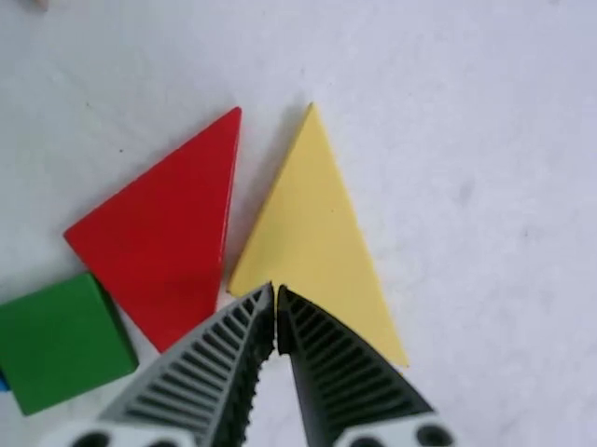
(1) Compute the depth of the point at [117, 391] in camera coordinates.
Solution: Somewhere near 5.4 in.
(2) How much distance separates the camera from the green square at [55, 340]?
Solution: Roughly 4.8 in.
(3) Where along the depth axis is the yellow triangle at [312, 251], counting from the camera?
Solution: That's 5.2 in.
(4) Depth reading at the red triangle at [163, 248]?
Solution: Roughly 5.0 in from the viewpoint.
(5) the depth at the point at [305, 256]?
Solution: Approximately 5.2 in.
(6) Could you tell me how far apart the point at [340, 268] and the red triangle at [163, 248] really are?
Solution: Around 2.1 in.
